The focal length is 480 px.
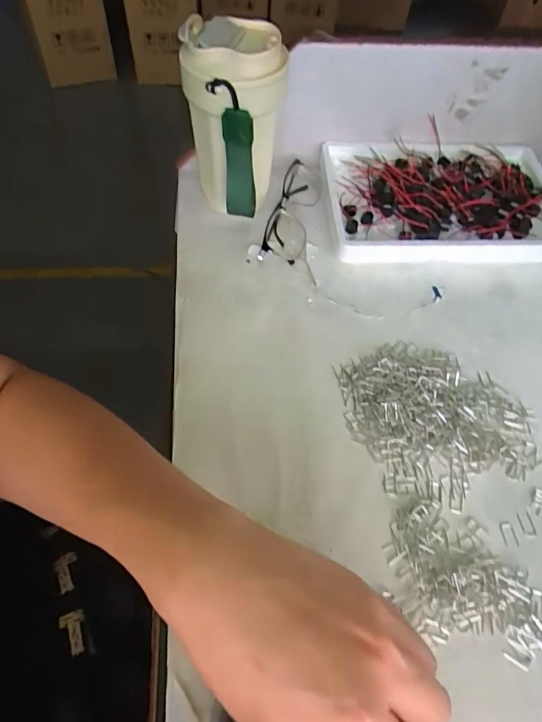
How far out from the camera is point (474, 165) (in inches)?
20.05

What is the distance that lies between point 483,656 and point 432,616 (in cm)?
3.4

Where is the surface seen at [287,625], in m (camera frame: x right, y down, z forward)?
(0.007, 0.108, 0.195)

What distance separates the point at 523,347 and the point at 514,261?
9.6 centimetres

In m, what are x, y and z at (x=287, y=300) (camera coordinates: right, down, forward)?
(0.015, -0.054, 0.428)

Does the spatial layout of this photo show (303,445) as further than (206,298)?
No

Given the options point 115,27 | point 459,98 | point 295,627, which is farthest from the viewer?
point 115,27

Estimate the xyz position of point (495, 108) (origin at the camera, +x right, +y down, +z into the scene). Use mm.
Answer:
(239, -269, 506)

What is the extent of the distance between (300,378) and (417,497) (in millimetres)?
124

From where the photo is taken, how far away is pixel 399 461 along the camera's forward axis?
1.143 ft

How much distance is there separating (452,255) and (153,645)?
1.318 ft

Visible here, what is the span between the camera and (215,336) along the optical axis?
399 millimetres

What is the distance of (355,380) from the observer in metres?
0.384

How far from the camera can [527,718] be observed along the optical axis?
0.265 metres

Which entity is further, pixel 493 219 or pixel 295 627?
pixel 493 219

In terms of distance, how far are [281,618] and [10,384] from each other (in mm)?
240

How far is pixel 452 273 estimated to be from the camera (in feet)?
1.473

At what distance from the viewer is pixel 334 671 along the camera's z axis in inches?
7.32

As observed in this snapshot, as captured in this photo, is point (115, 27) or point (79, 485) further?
point (115, 27)

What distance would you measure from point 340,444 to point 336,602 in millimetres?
160

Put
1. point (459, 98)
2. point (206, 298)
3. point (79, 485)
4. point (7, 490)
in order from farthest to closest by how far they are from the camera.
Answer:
point (459, 98), point (206, 298), point (7, 490), point (79, 485)

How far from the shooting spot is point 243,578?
8.11 inches

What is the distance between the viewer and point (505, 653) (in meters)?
0.282
